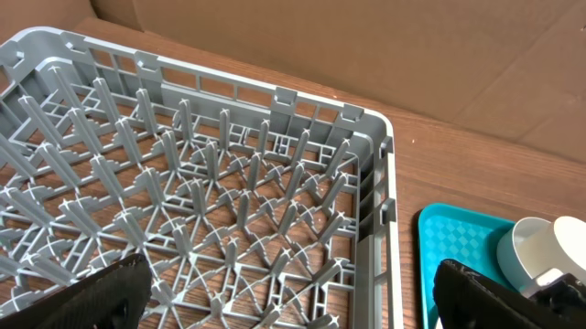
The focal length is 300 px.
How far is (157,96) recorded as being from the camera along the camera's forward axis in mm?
443

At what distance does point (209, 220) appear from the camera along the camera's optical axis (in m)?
0.380

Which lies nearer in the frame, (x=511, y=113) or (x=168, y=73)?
(x=168, y=73)

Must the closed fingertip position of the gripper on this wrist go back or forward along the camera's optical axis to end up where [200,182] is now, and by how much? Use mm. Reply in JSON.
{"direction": "forward", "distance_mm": 238}

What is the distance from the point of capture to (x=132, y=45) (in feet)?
1.805

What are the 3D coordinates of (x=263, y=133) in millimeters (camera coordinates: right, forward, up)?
(-41, 402, 42)

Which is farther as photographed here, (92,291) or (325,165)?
(325,165)

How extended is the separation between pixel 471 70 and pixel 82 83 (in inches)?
24.54

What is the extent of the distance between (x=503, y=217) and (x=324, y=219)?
31.2 centimetres

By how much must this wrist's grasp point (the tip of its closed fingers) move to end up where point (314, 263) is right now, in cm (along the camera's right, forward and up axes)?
(2.7, 27.9, -9.0)

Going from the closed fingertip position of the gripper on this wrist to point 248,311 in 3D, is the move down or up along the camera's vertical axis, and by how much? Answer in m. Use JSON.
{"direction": "down", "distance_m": 0.128}

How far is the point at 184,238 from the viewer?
0.315 meters

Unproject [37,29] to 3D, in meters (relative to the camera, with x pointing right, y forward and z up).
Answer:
(-0.330, 0.381, 0.176)

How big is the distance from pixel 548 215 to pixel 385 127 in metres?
0.360

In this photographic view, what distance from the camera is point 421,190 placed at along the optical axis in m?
0.486

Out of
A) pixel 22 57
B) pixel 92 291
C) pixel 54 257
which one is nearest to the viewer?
pixel 92 291

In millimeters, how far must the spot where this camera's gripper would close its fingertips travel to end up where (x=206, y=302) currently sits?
275

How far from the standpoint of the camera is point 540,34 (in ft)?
1.399

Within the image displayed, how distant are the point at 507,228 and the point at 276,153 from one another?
38.0 cm

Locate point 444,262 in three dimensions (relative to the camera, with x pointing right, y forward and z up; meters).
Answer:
(0.047, 0.092, -0.030)

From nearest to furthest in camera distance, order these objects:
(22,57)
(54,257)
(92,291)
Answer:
(92,291) < (54,257) < (22,57)

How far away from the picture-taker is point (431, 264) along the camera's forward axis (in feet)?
1.350

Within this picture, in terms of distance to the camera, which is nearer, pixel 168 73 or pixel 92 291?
pixel 92 291

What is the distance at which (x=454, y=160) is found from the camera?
21.26 inches

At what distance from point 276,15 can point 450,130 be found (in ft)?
1.289

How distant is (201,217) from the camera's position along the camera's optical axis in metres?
0.371

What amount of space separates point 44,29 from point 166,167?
236 millimetres
